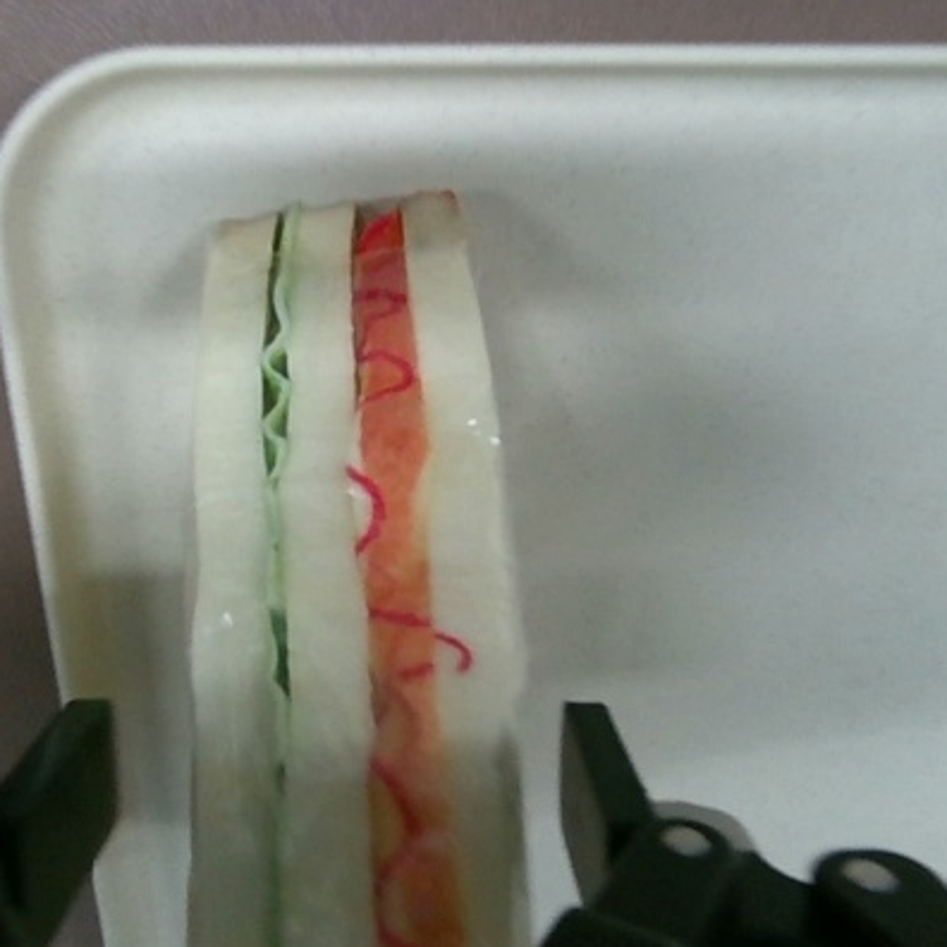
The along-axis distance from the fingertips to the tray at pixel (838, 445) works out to 5.0 centimeters.
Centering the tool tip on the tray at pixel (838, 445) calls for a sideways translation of 10.7 centimeters right.
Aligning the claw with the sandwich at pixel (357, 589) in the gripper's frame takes 0.4 centimeters right and 3.2 centimeters up.
